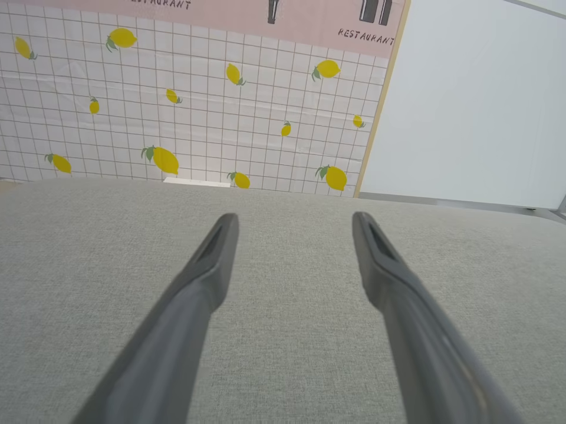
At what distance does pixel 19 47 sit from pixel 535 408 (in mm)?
1242

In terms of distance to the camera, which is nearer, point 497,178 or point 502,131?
point 502,131

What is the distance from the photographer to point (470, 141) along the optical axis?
1161 millimetres

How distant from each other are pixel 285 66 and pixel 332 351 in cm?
81.4

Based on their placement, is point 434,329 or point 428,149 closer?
point 434,329

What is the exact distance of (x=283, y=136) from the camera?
943 mm

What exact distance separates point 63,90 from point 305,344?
39.26 inches

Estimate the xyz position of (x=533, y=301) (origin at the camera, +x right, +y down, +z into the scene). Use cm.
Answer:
(29.3, 10.5, 33.0)

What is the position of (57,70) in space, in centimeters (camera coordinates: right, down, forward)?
(-65.0, -40.8, 78.7)

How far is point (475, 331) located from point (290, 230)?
8.94 inches

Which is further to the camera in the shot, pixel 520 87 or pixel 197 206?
pixel 520 87

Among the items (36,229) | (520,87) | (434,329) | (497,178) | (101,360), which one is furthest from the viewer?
(497,178)

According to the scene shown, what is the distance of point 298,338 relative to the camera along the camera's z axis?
24.8 centimetres

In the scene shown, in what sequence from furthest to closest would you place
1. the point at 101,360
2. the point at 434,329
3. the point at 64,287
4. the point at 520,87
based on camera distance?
the point at 520,87 → the point at 64,287 → the point at 101,360 → the point at 434,329

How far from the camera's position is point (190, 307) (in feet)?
0.233

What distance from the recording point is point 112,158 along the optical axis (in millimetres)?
933

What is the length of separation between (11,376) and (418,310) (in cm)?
26.8

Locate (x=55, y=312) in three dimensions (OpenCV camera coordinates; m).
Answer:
(-0.191, 0.085, 0.236)

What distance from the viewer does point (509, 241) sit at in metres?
0.453

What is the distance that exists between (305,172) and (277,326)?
2.618 ft

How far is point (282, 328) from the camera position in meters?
0.253

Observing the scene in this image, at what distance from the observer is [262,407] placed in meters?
0.201

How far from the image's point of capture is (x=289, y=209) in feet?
1.467
